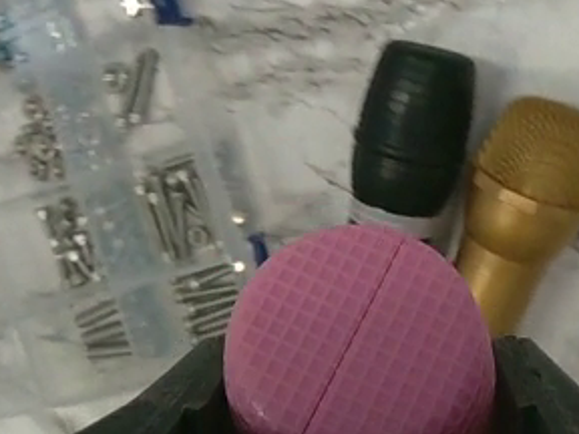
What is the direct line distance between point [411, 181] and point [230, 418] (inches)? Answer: Straight line: 7.4 inches.
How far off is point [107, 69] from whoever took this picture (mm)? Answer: Around 388 millimeters.
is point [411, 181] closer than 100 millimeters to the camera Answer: No.
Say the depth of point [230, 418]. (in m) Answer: It's 0.118 meters away.
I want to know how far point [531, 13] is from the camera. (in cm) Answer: About 30.0 centimeters.
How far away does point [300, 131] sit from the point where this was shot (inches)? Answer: Around 13.9 inches.
